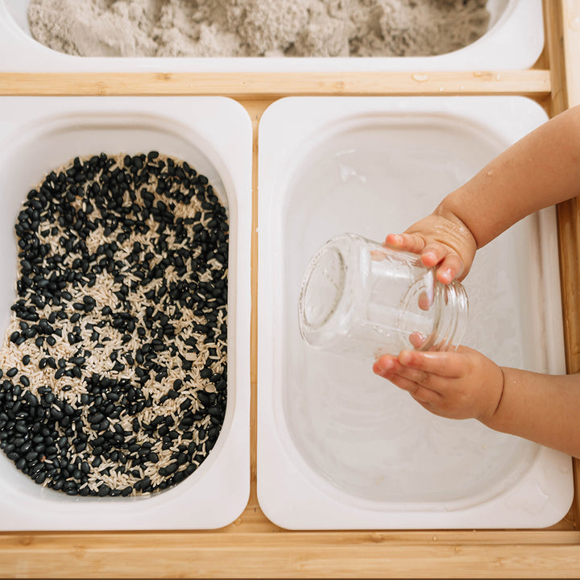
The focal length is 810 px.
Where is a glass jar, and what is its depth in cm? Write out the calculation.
Position in the image: (378, 301)
Edge pixels: (302, 287), (466, 319)
Size in the image = √((466 - 302)² + (319 - 287)²) = 167 px
Physical size ≈ 13.0 cm
Depth = focal length · physical size / size in the image = 810 · 13.0 / 167 = 63.1 cm
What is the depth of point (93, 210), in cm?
81.6
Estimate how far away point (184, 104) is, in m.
0.773
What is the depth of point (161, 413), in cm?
77.9
